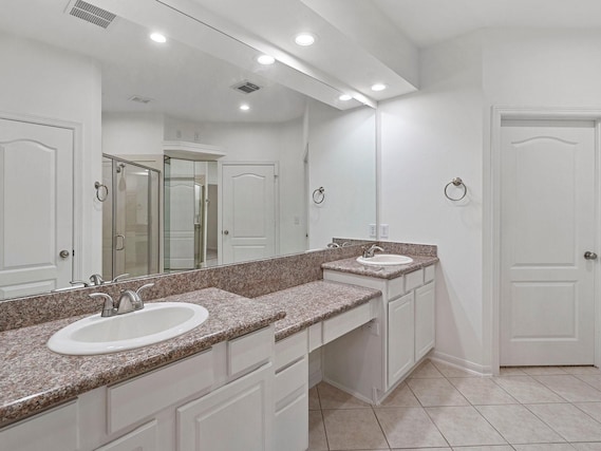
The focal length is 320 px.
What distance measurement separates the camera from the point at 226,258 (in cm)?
184

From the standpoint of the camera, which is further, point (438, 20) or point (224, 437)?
point (438, 20)

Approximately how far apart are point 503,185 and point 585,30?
129cm

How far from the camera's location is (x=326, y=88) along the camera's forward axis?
2402 mm

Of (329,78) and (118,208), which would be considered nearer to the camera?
(118,208)

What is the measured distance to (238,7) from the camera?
1.61 m

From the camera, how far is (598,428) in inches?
73.1

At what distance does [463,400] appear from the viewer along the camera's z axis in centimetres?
215

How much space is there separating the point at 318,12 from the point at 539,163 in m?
2.08

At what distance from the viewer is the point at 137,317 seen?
49.8 inches

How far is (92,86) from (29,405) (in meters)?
1.20

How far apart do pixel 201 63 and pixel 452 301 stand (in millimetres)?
2489

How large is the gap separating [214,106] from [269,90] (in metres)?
0.43

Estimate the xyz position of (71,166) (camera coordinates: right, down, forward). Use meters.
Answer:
(-0.92, -0.24, 1.27)

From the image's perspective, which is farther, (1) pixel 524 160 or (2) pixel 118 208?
(1) pixel 524 160

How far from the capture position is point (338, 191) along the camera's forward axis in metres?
2.68

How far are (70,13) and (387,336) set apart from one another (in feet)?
7.44

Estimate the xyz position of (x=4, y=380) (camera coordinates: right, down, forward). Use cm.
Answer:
(-72, 38, 78)

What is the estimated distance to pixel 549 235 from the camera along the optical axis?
256 cm

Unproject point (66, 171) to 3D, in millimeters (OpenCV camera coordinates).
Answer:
(-926, -213, 1256)

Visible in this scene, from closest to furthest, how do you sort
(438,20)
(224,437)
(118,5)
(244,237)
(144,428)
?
(144,428) < (224,437) < (118,5) < (244,237) < (438,20)

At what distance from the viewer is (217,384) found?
1095 mm

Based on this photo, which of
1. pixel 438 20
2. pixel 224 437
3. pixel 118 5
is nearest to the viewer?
pixel 224 437
